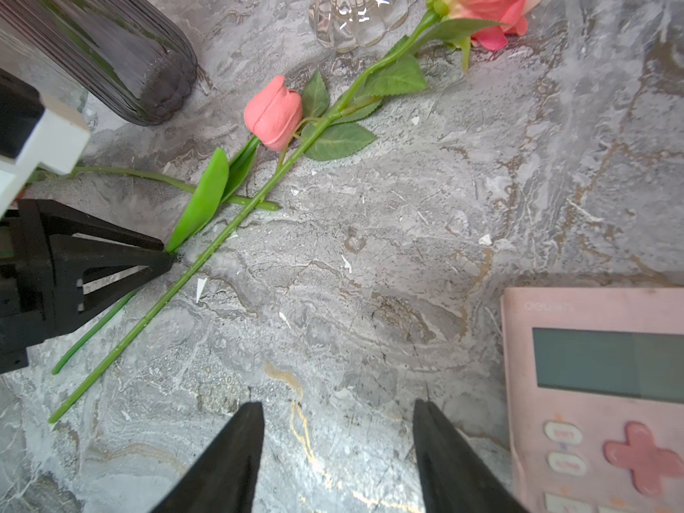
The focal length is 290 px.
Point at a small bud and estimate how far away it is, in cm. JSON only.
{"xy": [274, 113], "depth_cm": 20.4}
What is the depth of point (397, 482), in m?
0.15
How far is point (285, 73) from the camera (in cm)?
25.5
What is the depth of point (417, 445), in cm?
9.4
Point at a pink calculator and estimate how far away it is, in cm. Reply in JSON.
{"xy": [635, 400], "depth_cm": 11.1}
